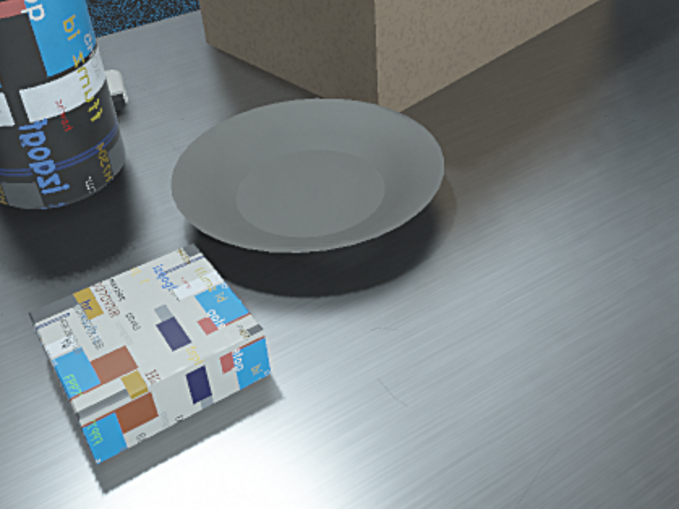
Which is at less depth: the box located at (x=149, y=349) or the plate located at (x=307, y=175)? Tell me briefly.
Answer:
The box, it seems.
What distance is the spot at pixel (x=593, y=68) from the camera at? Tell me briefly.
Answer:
It's 56.5 cm away.
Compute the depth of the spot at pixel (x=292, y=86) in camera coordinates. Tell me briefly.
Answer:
It's 57.1 cm away.
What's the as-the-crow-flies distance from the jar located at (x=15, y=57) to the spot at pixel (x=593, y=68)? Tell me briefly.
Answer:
Estimated: 39.5 cm.
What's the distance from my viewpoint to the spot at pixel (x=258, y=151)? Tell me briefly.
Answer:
49.1 cm.
